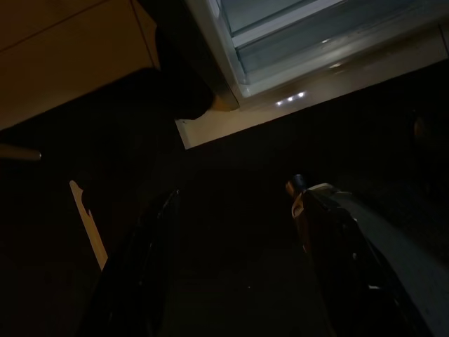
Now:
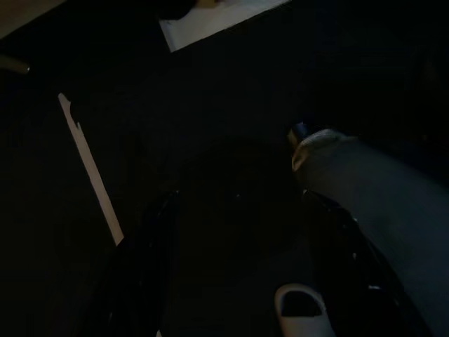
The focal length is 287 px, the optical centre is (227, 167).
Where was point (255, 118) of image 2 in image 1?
[267, 217]
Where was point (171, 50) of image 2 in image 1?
[186, 148]
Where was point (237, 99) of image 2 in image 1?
[250, 198]
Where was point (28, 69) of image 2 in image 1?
[40, 155]
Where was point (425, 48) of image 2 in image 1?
[427, 161]
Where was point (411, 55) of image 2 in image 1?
[415, 166]
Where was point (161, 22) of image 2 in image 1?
[176, 120]
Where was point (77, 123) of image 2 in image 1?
[88, 210]
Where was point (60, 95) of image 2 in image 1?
[72, 182]
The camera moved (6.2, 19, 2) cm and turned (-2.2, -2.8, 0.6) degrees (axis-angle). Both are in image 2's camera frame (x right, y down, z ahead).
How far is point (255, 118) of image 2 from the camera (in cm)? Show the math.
In image 1: (267, 217)
Lens distortion: small
Corrected for the turn = (267, 217) rotated by (2.2, 2.8, -0.6) degrees = (282, 206)
Disparity in y = 206 − 118 = 88 px
Pixels from centre = 206 − 167 = 39 px
Depth = (focal length × move down − pixels from centre × move ahead) ÷ disparity = (287 × 19 − 39 × 2) ÷ 88 = (5453 − 78) ÷ 88 = 5375 ÷ 88 = 61.1 cm
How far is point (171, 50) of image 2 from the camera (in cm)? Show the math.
In image 1: (186, 148)
Lens distortion: small
Corrected for the turn = (186, 148) rotated by (2.2, 2.8, -0.6) degrees = (200, 137)
Disparity in y = 137 − 50 = 87 px
Pixels from centre = 137 − 167 = -30 px
Depth = (focal length × move down − pixels from centre × move ahead) ÷ disparity = (287 × 19 − (-30) × 2) ÷ 87 = (5453 − (-60)) ÷ 87 = 5513 ÷ 87 = 63.4 cm
